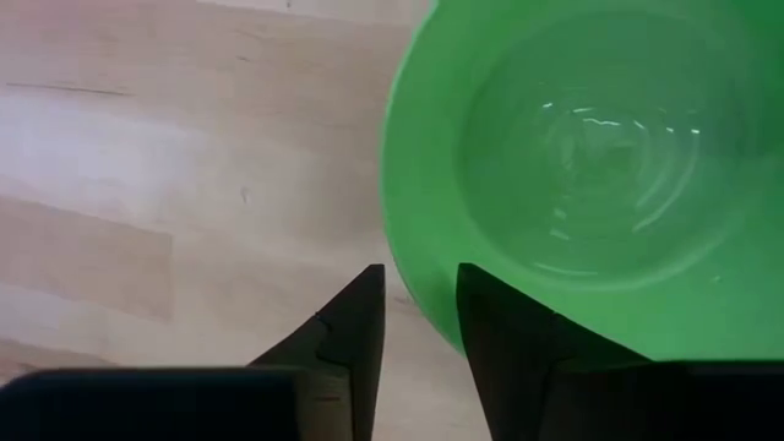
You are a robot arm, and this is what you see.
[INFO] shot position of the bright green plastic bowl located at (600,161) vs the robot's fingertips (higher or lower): higher
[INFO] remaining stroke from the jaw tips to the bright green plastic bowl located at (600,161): 3 centimetres
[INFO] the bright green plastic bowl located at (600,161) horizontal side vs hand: right
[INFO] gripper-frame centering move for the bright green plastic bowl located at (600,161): 5 centimetres to the right, 3 centimetres up
